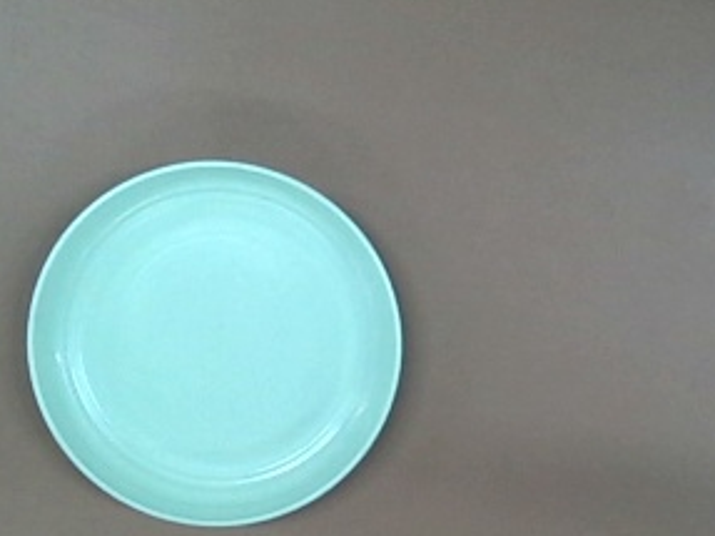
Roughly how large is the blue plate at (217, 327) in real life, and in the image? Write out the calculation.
True size ≈ 19.9 cm
Edges: (28, 344), (399, 344)
Apparent size = 399 - 28 = 371 px
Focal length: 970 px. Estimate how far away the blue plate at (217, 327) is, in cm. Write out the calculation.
Distance from the camera = focal length × true size / apparent size = 970 × 19.9 / 371 = 52.0 cm
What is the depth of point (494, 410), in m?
0.56
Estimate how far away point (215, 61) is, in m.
0.52
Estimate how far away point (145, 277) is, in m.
0.53
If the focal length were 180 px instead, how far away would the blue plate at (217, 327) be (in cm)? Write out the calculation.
Distance from the camera = focal length × true size / apparent size = 180 × 19.9 / 371 = 9.7 cm
